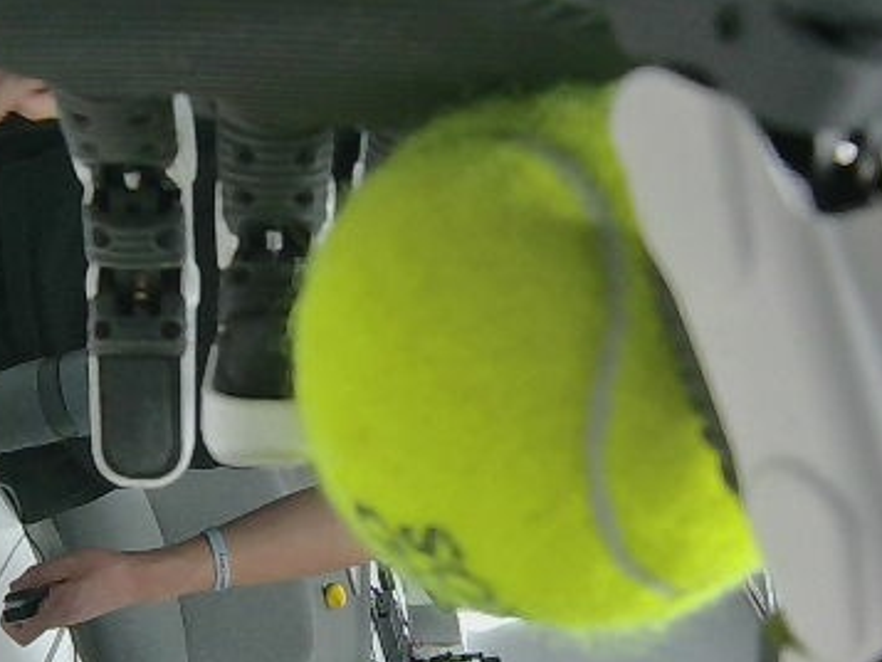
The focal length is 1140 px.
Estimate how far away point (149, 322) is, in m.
0.20
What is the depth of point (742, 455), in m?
0.08
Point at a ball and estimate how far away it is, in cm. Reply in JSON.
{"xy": [507, 428], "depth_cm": 10.9}
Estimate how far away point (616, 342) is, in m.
0.10
